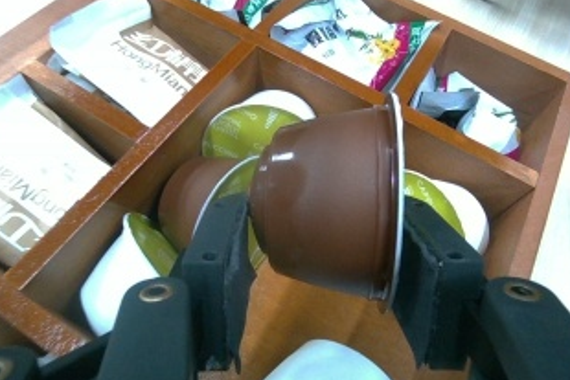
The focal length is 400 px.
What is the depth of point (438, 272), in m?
0.071
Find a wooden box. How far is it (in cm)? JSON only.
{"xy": [24, 312], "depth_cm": 10.6}
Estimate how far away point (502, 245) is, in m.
0.141
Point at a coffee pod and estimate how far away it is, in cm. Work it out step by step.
Location: (140, 256)
Endpoints: (83, 306), (157, 232)
Apparent span = sqrt((157 - 83)^2 + (306 - 232)^2) = 105 px
True span: about 3.3 cm
Distance from the camera = focal length * true span / apparent span = 400 * 3.3 / 105 = 12.6 cm
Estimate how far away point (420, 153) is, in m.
0.159
